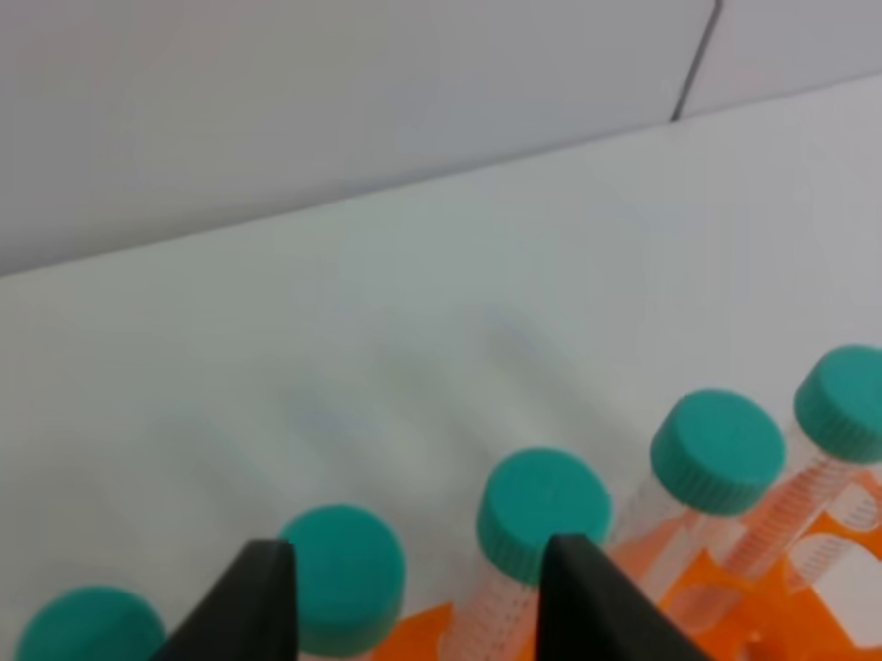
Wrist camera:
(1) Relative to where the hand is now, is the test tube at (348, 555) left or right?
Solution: left
